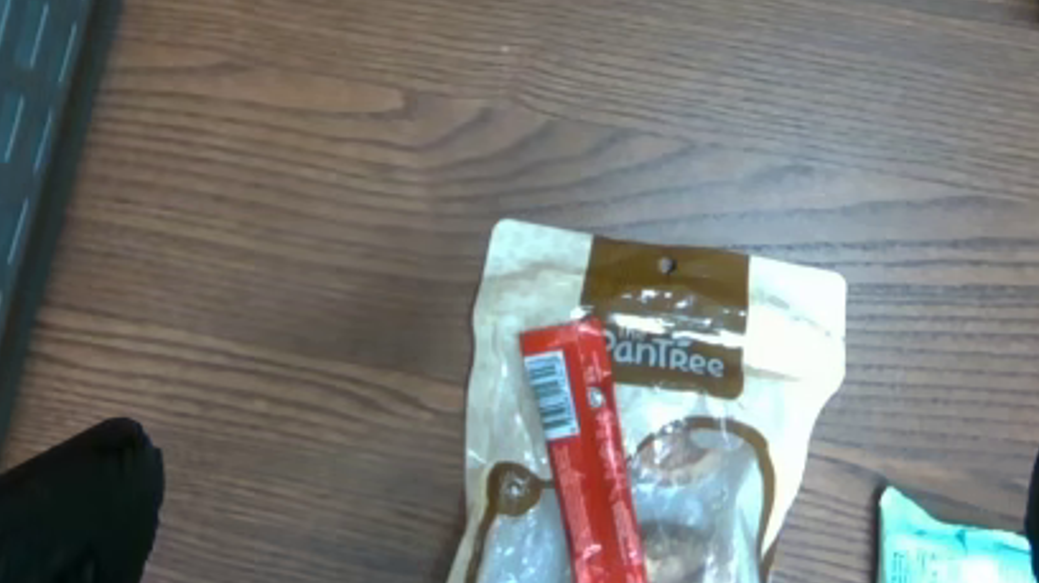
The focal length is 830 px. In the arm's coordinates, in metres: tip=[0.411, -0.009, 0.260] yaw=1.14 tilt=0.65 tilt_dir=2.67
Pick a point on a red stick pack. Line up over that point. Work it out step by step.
Red stick pack: at (566, 352)
Spot straight below the gripper: (562, 379)
Error right in the picture ≈ 0.002 m
Error up in the picture ≈ 0.011 m
Picture right, in the arm's axes = (cos(yaw), sin(yaw)) = (cos(1.14), sin(1.14)) = (0.418, 0.909)
Picture up, in the arm's axes = (-sin(yaw), cos(yaw)) = (-0.909, 0.418)
Move = error right × picture right + error up × picture up = 0.002 × (0.418, 0.909) + 0.011 × (-0.909, 0.418) = (-0.009, 0.006) m
Goal = tip + move = (0.411, -0.009) + (-0.009, 0.006) = (0.402, -0.003) m
Distance to move = √((-0.009)² + 0.006²) = 0.011 m
Lined up before moving (within 0.02 m)? 0.011 < 0.02, so yes
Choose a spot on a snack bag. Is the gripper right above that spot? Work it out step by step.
Snack bag: at (724, 322)
Spot straight below the gripper: (562, 379)
Error right in the picture ≈ 0.067 m
Error up in the picture ≈ 0.023 m
Picture right, in the arm's axes = (cos(yaw), sin(yaw)) = (cos(1.14), sin(1.14)) = (0.418, 0.909)
Picture up, in the arm's axes = (-sin(yaw), cos(yaw)) = (-0.909, 0.418)
Move = error right × picture right + error up × picture up = 0.067 × (0.418, 0.909) + 0.023 × (-0.909, 0.418) = (0.007, 0.071) m
Goal = tip + move = (0.411, -0.009) + (0.007, 0.071) = (0.418, 0.062) m
Distance to move = √(0.007² + 0.071²) = 0.071 m
Lined up (within 0.02 m)? 0.071 ≥ 0.02, so no
